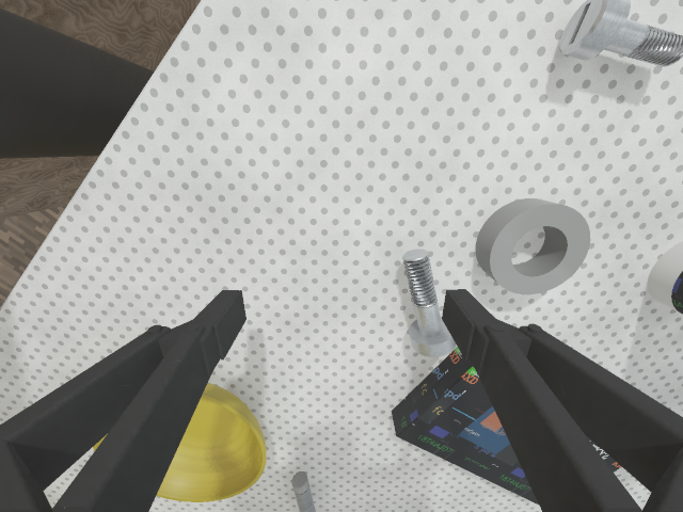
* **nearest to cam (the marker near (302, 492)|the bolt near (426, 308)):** the bolt
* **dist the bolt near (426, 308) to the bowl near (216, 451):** 9 inches
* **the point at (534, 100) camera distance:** 6 inches
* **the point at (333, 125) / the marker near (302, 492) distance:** 12 inches
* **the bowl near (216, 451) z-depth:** 10 inches
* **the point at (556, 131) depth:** 6 inches
